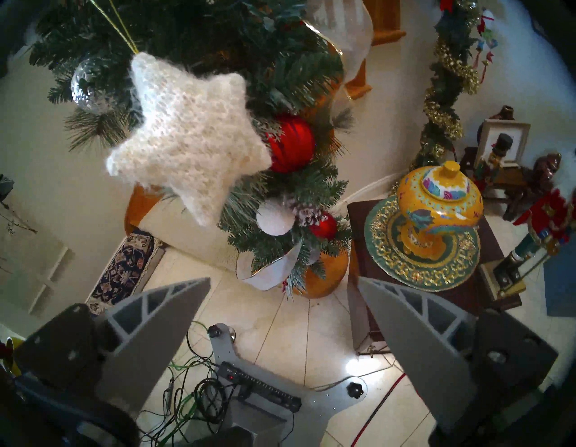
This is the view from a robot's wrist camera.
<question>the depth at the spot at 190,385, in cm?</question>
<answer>95.6 cm</answer>
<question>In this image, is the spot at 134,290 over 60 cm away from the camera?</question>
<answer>yep</answer>
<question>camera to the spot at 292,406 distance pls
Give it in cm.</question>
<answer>75.8 cm</answer>
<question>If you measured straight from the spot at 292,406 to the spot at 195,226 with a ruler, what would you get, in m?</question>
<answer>1.141 m</answer>
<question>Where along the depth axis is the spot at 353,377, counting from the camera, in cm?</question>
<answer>81.0 cm</answer>
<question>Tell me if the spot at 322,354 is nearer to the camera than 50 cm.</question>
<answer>nope</answer>
